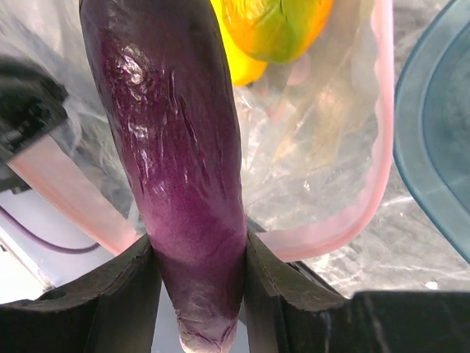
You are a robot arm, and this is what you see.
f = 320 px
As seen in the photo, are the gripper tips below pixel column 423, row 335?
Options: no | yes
no
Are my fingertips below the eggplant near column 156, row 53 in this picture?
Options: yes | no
yes
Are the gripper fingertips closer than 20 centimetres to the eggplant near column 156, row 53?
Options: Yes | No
Yes
